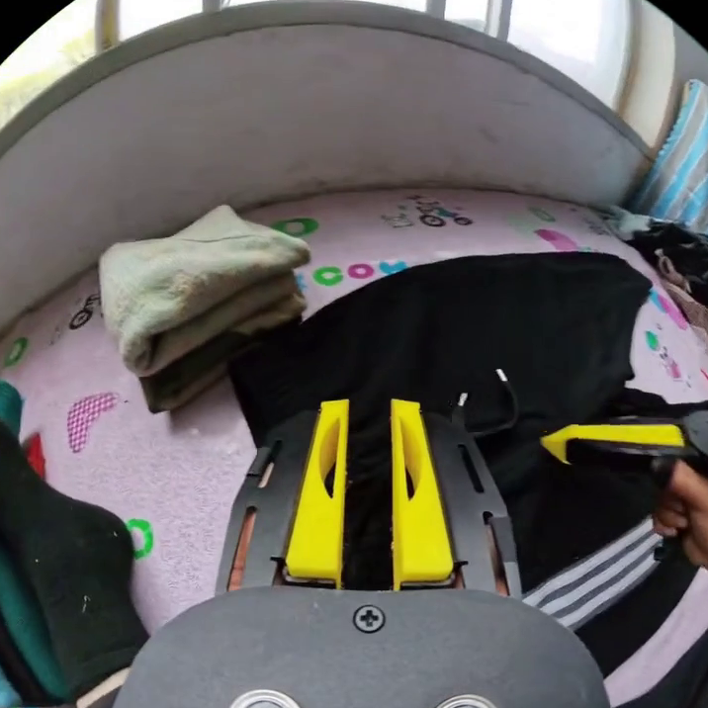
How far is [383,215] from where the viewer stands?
536mm

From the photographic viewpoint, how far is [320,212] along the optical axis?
21.27 inches

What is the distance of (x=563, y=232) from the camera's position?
60.6cm

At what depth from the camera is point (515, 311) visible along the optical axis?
0.349 meters

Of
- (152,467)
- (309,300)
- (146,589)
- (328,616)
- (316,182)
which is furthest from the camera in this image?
(316,182)

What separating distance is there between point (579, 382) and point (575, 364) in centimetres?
3.3

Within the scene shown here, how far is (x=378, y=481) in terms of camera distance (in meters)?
0.202

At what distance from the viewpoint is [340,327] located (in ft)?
1.016

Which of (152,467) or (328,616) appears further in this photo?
(152,467)

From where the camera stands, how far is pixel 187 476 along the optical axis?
0.217 meters

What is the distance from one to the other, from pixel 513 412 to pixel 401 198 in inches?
21.90

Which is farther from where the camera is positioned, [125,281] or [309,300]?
[309,300]

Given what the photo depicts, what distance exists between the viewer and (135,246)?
0.255 metres

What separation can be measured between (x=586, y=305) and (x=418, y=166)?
51.0 cm

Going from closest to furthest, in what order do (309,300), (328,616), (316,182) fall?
(328,616), (309,300), (316,182)

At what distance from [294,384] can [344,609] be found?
8.83 inches

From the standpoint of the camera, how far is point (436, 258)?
43.7 cm

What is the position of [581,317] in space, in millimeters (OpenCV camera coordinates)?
(370, -77, 367)

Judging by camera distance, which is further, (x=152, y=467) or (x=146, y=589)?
(x=152, y=467)

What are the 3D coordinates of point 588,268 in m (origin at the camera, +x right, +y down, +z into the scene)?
(0.506, -0.215, 0.472)

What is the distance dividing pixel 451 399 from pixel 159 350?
0.921 feet

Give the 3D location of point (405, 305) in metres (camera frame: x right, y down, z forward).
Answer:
(0.062, -0.060, 0.332)

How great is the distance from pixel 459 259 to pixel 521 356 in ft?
0.617
